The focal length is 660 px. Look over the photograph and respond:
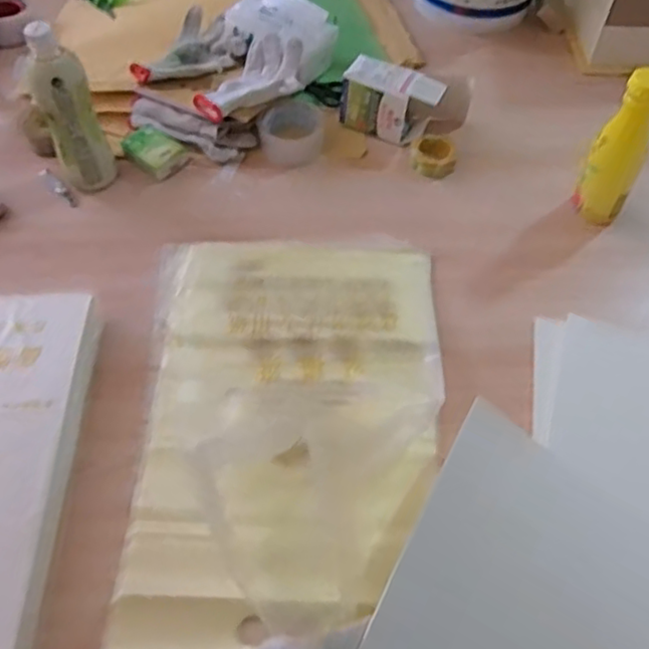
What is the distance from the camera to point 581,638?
1.914ft

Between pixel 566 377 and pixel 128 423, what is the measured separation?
465 mm

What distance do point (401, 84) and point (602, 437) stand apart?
0.513 meters

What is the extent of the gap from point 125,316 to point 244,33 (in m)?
0.456

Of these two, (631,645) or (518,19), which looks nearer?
(631,645)

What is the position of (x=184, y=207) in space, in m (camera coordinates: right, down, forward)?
(-0.178, -0.152, 0.867)

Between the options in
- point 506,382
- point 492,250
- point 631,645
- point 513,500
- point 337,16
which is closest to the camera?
point 631,645

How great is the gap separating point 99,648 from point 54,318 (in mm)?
319

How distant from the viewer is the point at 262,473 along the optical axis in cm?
64.6

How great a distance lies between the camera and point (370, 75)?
0.876 m

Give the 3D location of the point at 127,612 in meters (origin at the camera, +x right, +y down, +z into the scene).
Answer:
(-0.167, 0.246, 0.601)

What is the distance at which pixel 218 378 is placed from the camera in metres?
0.718

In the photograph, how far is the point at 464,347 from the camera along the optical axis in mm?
738

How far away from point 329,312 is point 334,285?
0.041m

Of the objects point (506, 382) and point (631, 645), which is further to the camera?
point (506, 382)

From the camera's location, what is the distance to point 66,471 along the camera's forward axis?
65.6 centimetres

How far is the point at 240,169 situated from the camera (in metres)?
0.893

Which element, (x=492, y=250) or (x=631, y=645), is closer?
(x=631, y=645)

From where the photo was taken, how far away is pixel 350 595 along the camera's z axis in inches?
22.89

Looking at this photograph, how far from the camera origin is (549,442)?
0.674 m

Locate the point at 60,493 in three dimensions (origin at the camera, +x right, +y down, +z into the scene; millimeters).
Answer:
(-240, 154, 643)

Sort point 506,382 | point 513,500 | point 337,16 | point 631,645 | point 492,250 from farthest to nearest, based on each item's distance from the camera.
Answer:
point 337,16 > point 492,250 > point 506,382 > point 513,500 > point 631,645

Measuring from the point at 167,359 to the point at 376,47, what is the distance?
61.4 cm
